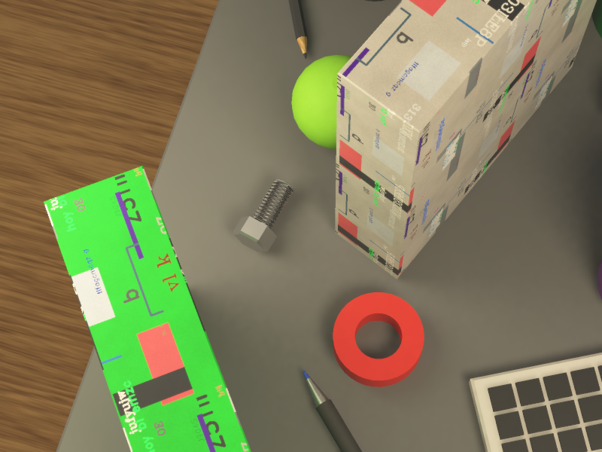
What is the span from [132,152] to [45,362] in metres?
0.288

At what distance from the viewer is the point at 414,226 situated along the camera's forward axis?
0.907 metres

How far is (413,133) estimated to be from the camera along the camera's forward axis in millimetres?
747

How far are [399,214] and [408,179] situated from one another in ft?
0.209

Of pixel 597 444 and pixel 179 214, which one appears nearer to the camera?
pixel 597 444

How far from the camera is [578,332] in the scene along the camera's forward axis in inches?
38.16

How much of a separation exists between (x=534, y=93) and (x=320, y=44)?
6.75 inches

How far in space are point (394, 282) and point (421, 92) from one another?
0.854ft

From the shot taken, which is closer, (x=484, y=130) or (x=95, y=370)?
(x=484, y=130)

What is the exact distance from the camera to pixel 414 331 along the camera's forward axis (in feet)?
3.123

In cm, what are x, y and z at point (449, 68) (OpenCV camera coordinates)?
(7.9, -8.4, 75.2)

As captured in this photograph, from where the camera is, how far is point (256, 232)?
97.1cm

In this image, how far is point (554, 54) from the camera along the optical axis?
939 mm

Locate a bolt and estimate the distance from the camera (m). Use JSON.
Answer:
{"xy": [263, 218], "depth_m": 0.980}

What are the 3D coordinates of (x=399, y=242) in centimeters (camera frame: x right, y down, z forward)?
(6.4, 1.1, 91.4)

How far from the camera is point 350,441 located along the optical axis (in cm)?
93.5

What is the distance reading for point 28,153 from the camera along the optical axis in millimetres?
1786
